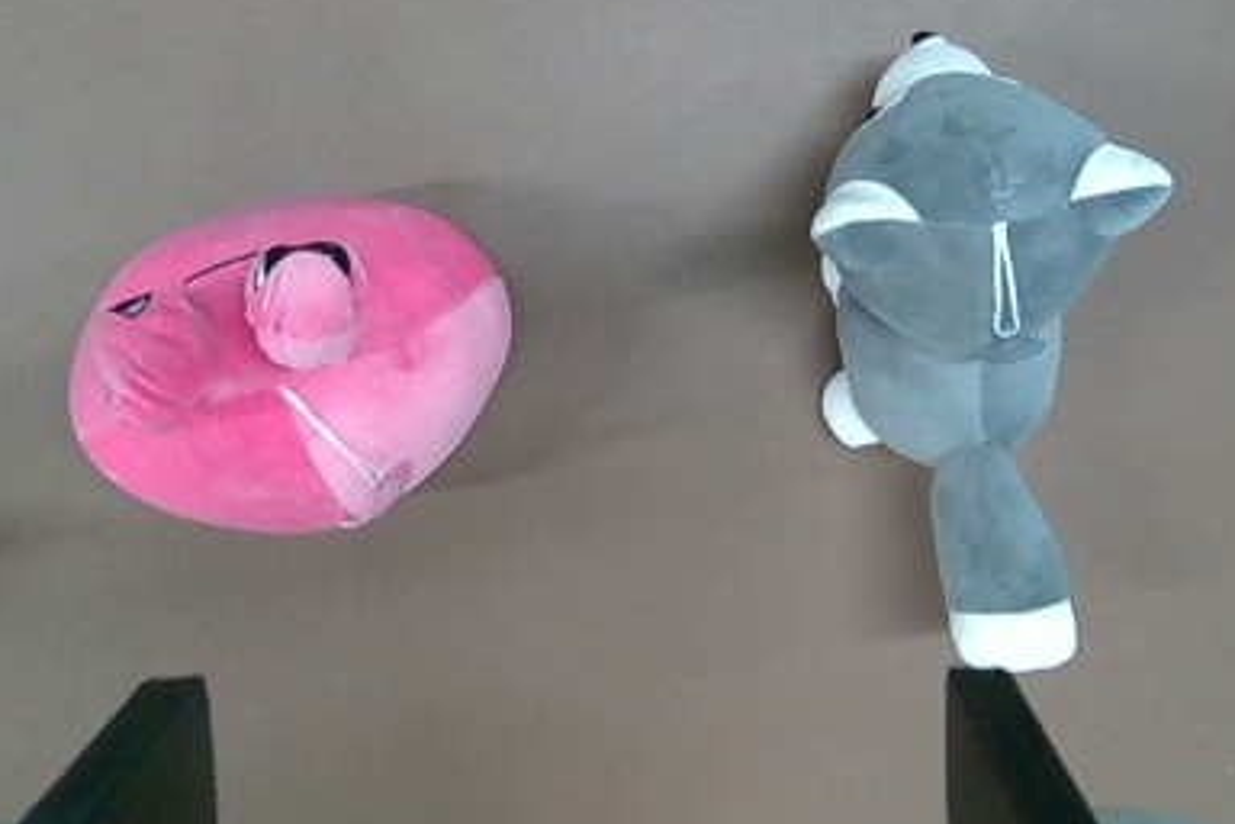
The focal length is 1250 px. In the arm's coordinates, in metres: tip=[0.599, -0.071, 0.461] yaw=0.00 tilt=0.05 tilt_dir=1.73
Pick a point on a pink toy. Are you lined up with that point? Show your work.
Pink toy: at (287, 362)
Going straight down, the gripper lands at: (642, 299)
Gap right in the picture ≈ -0.124 m
Gap up in the picture ≈ 0.000 m
Picture right, in the arm's axes = (cos(yaw), sin(yaw)) = (cos(0.00), sin(0.00)) = (1.000, 0.000)
Picture up, in the arm's axes = (-sin(yaw), cos(yaw)) = (0.000, 1.000)
Move = gap right * picture right + gap up * picture up = -0.124 * (1.000, 0.000) + 0.000 * (0.000, 1.000) = (-0.124, 0.000) m
New position = tip + move = (0.599, -0.071) + (-0.124, 0.000) = (0.475, -0.071) m
Distance to move = sqrt((-0.124)^2 + 0.000^2) = 0.124 m
Lined up (within 0.02 m)? 0.124 >= 0.02, so no
